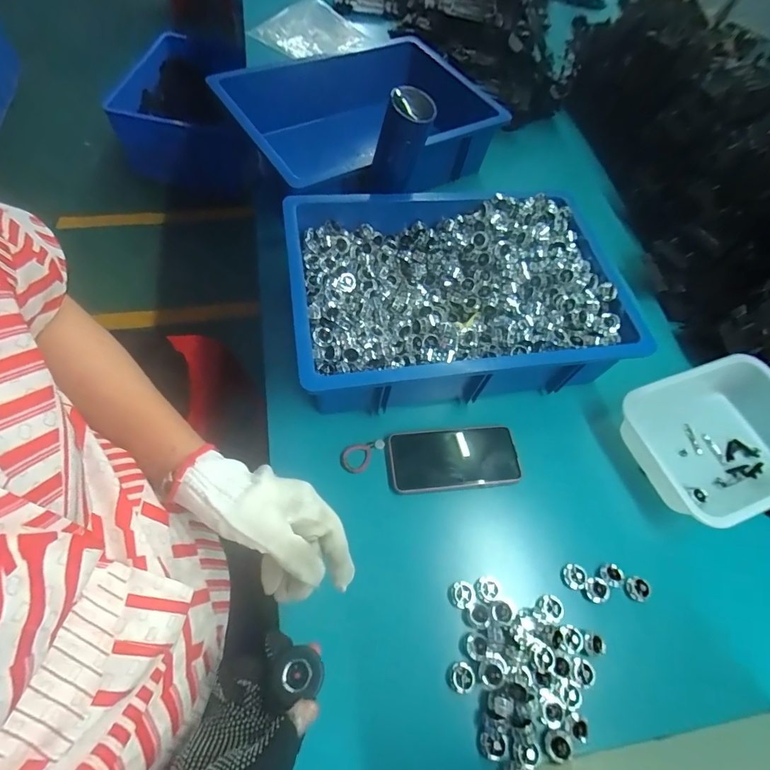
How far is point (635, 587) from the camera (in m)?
0.48
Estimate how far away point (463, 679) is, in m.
0.42
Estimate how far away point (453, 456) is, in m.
0.53
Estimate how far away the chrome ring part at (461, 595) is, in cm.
46.6
